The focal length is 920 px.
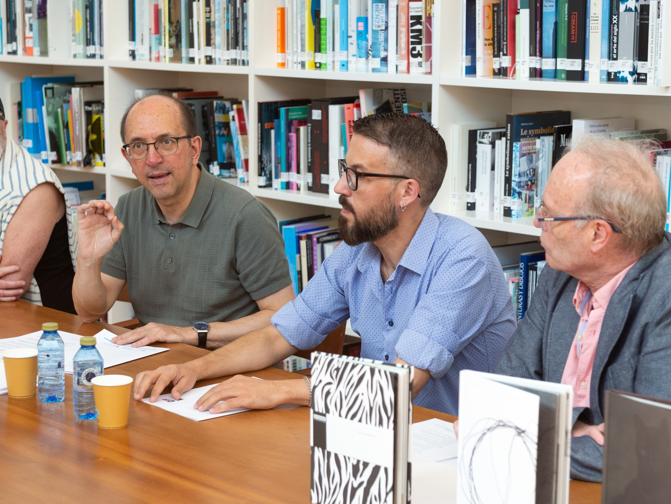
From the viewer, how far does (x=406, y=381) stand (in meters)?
1.21

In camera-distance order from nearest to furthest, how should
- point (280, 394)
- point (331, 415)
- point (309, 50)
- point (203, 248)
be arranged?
point (331, 415) → point (280, 394) → point (203, 248) → point (309, 50)

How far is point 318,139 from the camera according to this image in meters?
3.21

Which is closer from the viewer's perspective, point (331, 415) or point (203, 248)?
point (331, 415)

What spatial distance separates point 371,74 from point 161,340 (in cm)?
123

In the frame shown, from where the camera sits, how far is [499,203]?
2.79 metres

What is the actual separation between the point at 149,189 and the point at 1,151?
591 mm

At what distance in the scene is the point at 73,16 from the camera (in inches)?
159

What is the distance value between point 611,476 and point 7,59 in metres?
3.83

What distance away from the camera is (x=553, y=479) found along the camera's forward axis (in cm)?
113

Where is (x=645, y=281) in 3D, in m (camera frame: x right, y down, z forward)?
(0.52, 0.05, 1.57)

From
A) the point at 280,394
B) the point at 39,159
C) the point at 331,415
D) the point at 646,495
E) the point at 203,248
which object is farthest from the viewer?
the point at 39,159

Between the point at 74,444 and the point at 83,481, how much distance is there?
0.54 ft

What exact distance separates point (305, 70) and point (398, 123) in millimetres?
1186

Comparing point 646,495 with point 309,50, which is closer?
point 646,495

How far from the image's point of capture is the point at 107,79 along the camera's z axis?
3785 mm

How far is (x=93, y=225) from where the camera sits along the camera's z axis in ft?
7.86

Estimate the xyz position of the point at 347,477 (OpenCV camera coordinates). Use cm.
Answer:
(2, 31, 128)

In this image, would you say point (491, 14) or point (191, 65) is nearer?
point (491, 14)

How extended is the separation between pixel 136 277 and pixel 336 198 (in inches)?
30.8

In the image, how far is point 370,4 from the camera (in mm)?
3005

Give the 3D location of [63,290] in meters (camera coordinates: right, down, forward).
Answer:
(-0.86, 0.12, 2.90)

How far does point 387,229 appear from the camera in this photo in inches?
79.9
